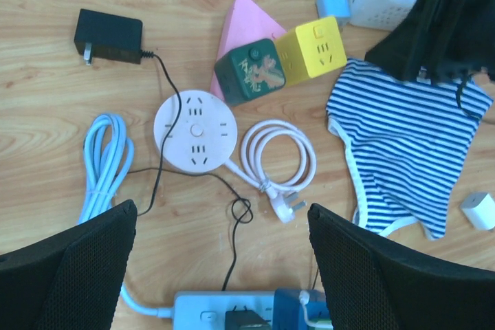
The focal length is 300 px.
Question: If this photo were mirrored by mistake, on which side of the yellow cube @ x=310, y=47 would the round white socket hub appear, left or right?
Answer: Right.

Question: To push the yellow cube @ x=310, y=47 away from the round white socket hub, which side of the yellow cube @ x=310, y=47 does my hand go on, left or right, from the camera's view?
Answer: Left.

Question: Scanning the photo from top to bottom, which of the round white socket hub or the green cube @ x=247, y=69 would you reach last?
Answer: The round white socket hub.

